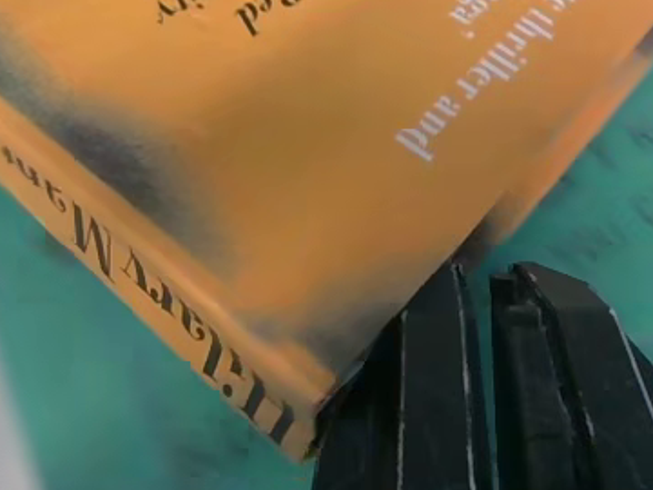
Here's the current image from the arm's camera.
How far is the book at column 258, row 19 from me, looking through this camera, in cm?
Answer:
9.4
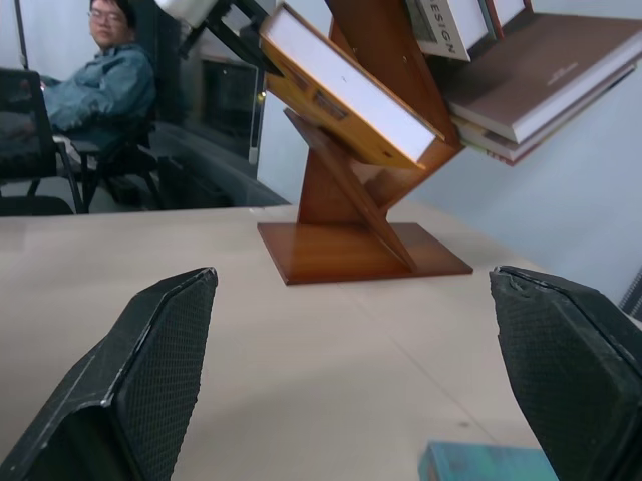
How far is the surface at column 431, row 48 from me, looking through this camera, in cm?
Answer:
42.6
